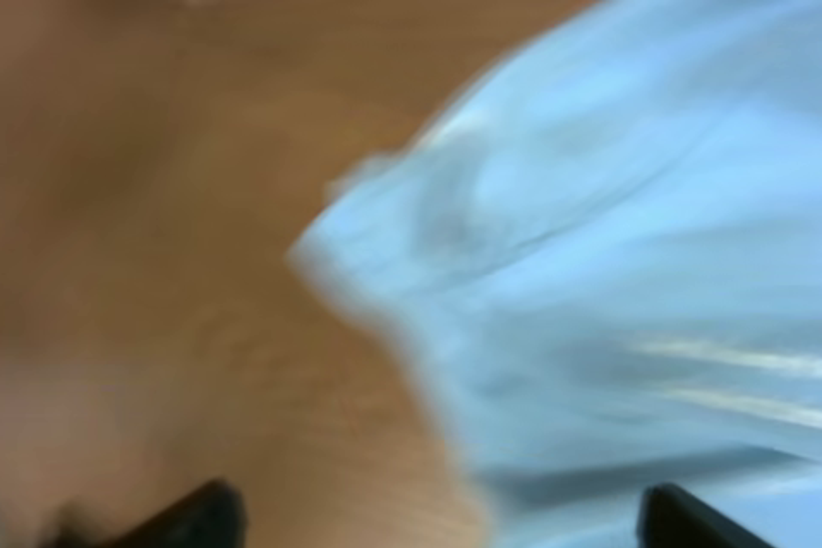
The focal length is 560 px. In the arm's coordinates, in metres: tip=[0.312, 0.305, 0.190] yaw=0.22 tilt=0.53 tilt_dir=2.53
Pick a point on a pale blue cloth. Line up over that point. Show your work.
Pale blue cloth: at (647, 263)
Going straight down, the gripper lands at: (586, 362)
Gap right in the image ≈ 0.027 m
Gap up in the image ≈ 0.048 m
Image right, in the arm's axes = (cos(yaw), sin(yaw)) = (cos(0.22), sin(0.22)) = (0.976, 0.218)
Image up, in the arm's axes = (-sin(yaw), cos(yaw)) = (-0.218, 0.976)
Move = gap right · image right + gap up · image up = 0.027 · (0.976, 0.218) + 0.048 · (-0.218, 0.976) = (0.016, 0.053) m
New position = tip + move = (0.312, 0.305) + (0.016, 0.053) = (0.328, 0.358) m
Distance to move = √(0.016² + 0.053²) = 0.055 m
Lined up already (within 0.02 m)? 0.055 ≥ 0.02, so no
